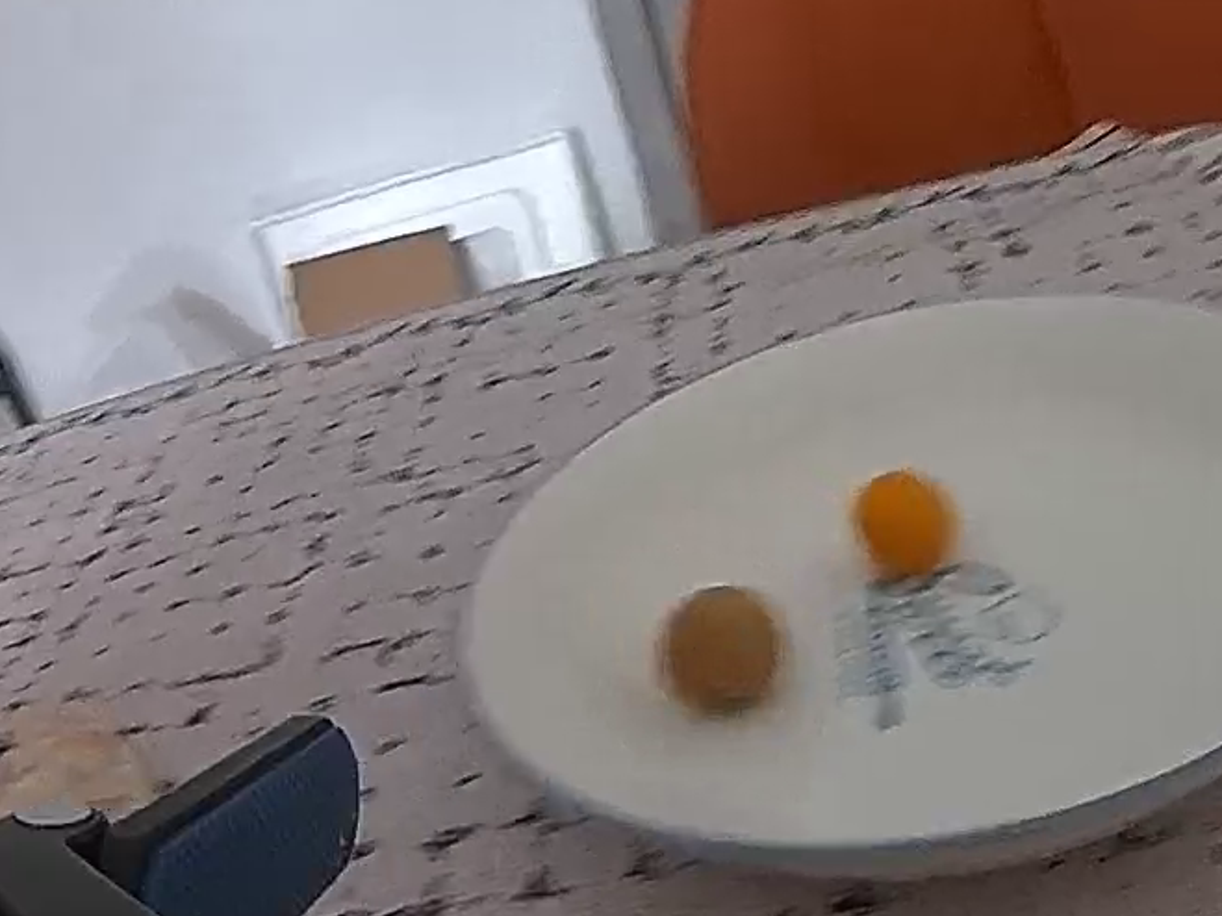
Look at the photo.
- grip width for the yellowish-brown round fruit at (x=716, y=646): 2.5 centimetres
- the white plate at (x=1191, y=510) ↔ the smaller orange fruit at (x=902, y=510) distance: 6.8 centimetres
- the yellowish-brown round fruit at (x=716, y=646) camera distance: 28.4 centimetres
